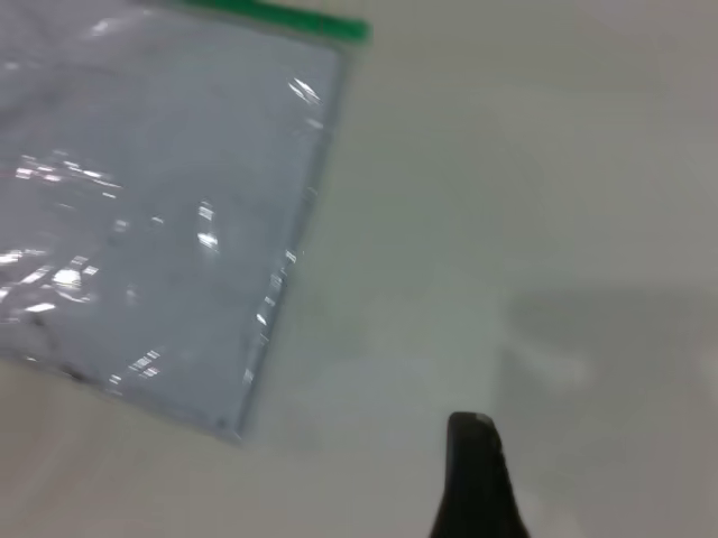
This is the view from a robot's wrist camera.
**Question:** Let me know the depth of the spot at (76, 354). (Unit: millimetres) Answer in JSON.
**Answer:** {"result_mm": 395}

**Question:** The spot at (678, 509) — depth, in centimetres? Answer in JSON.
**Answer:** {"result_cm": 34.0}

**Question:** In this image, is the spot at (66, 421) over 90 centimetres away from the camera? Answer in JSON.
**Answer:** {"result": false}

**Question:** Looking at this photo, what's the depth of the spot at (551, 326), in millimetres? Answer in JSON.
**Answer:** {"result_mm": 357}

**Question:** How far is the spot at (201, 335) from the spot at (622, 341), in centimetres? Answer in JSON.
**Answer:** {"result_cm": 22.5}

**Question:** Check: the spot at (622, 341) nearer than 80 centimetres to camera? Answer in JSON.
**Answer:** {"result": true}

